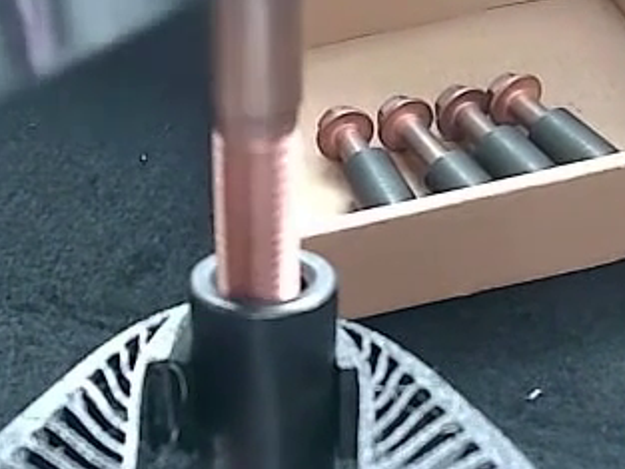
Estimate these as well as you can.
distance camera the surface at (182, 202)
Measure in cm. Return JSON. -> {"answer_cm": 33.4}
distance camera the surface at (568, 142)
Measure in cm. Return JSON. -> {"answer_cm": 28.9}
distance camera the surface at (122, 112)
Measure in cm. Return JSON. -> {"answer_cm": 38.3}
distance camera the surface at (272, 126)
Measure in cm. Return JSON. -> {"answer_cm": 10.2}
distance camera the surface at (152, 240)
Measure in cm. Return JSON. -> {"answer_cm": 32.2}
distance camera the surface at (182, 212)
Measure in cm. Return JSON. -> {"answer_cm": 33.0}
